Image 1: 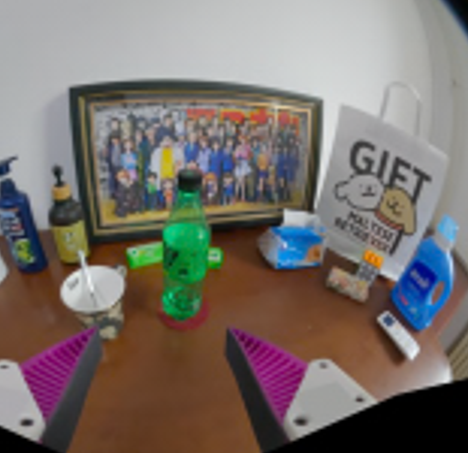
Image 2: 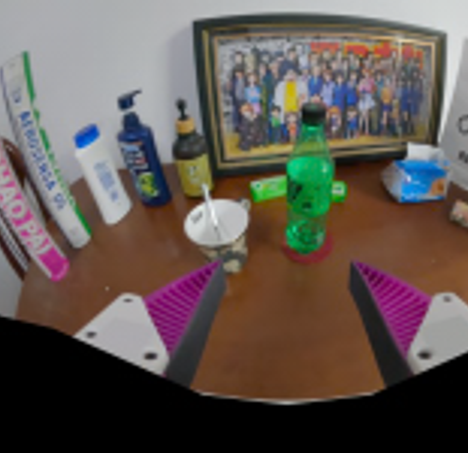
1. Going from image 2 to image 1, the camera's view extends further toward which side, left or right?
right
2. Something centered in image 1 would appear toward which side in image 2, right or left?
right
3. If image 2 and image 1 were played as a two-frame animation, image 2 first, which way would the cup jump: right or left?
left
